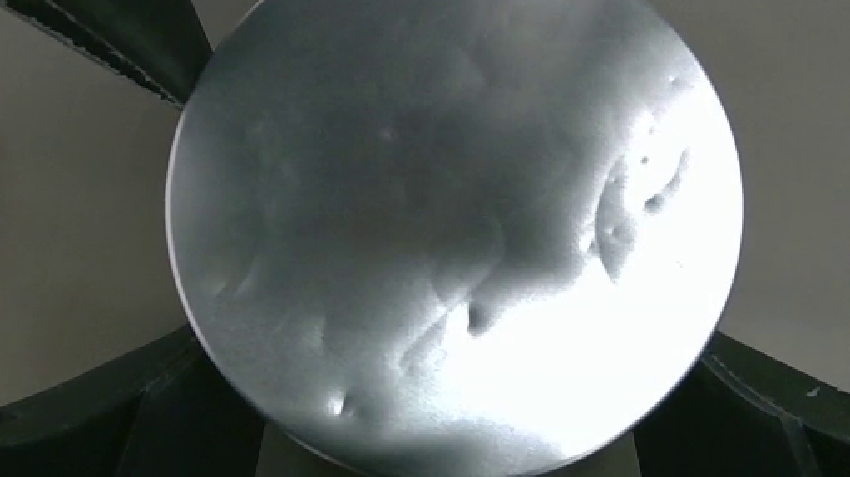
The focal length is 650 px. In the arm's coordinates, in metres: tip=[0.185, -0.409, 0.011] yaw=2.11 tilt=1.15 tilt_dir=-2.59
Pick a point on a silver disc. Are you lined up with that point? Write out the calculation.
Silver disc: at (451, 181)
Where the gripper would land if lowered straight down: (446, 298)
Gap right in the image ~ 0.003 m
Gap up in the image ~ 0.007 m
Image right, in the arm's axes = (cos(yaw), sin(yaw)) = (cos(2.11), sin(2.11)) = (-0.513, 0.858)
Image up, in the arm's axes = (-sin(yaw), cos(yaw)) = (-0.858, -0.513)
Move = gap right * image right + gap up * image up = 0.003 * (-0.513, 0.858) + 0.007 * (-0.858, -0.513) = (-0.008, -0.001) m
Target = tip + move = (0.185, -0.409) + (-0.008, -0.001) = (0.177, -0.410) m
Length of the move = sqrt((-0.008)**2 + (-0.001)**2) = 0.008 m
Lined up (within 0.02 m)? 0.008 < 0.02, so yes
